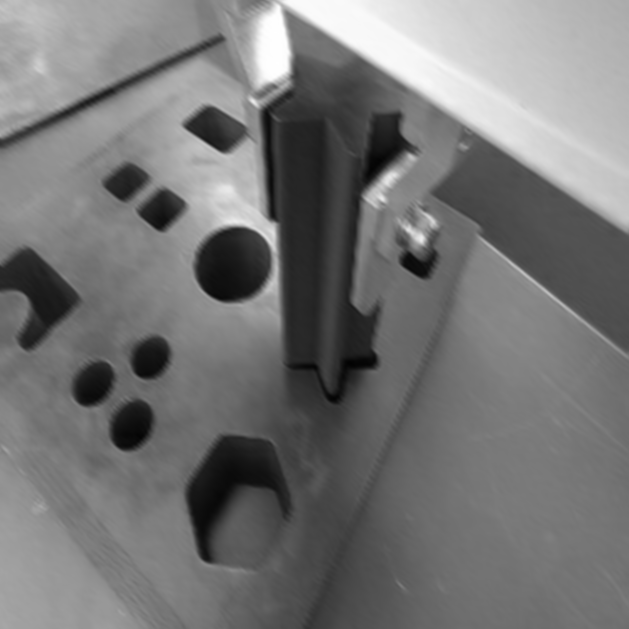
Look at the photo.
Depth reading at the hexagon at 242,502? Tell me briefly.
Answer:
About 20.4 centimeters from the camera.
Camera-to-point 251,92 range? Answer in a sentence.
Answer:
Its depth is about 12.6 centimeters.
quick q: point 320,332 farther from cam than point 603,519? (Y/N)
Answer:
N
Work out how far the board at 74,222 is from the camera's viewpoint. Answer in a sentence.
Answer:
I'd say 22.2 centimeters.
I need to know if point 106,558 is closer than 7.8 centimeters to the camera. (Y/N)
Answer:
N
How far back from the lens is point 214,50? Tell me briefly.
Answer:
Close to 41.8 centimeters.
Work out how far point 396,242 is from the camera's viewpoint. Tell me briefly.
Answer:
11.2 centimeters.
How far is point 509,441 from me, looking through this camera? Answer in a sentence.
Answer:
The depth is 22.9 centimeters.
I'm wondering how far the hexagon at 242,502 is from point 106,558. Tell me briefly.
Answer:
~7.3 centimeters
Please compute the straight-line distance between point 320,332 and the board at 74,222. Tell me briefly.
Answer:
About 16.0 centimeters, straight-line.
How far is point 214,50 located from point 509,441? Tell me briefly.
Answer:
About 40.2 centimeters, straight-line.
